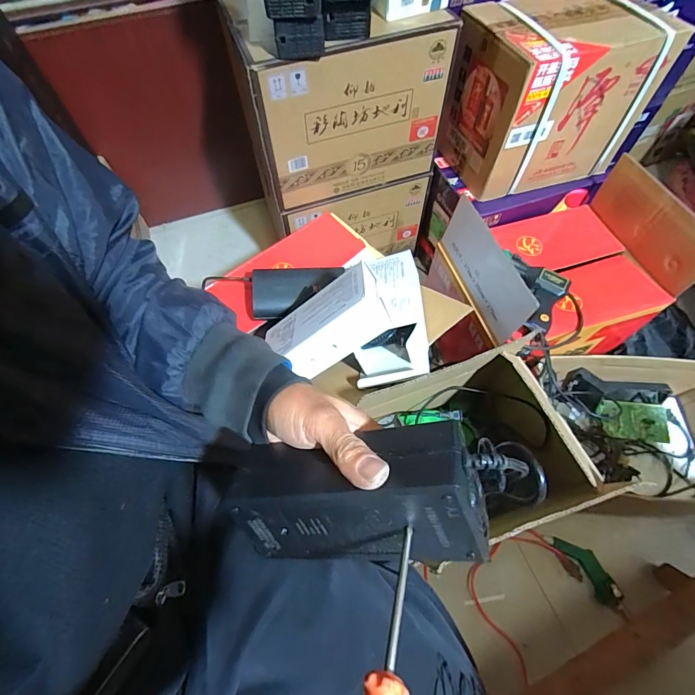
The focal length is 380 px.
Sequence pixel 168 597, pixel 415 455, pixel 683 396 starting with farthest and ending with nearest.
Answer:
pixel 683 396
pixel 168 597
pixel 415 455

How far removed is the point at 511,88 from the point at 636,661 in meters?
0.952

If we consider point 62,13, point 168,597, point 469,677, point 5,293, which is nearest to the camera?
point 5,293

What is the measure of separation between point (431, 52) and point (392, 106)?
4.27 inches

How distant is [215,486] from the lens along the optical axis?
0.441 meters

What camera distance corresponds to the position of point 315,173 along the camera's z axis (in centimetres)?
79.1

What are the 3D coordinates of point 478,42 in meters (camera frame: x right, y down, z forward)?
(0.242, -0.569, 0.669)

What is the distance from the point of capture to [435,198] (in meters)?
0.945

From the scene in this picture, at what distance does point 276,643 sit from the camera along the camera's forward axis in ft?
1.277

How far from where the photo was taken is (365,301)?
0.550 meters

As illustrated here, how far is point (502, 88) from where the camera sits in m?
0.654

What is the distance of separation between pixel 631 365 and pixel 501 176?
1.550 ft

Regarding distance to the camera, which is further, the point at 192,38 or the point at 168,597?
the point at 192,38

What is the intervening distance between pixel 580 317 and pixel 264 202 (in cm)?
96.5

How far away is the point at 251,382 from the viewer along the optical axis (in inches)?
12.01

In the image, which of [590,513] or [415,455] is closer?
[415,455]

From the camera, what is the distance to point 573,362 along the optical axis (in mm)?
828

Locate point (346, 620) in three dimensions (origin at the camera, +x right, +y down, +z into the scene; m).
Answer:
(-0.003, 0.261, 0.398)

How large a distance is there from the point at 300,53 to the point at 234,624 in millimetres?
767

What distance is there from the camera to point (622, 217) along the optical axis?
2.616 ft

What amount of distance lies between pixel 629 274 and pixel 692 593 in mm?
572

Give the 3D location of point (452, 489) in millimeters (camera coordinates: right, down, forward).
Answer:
(59, 78, 228)

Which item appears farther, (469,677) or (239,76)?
(239,76)
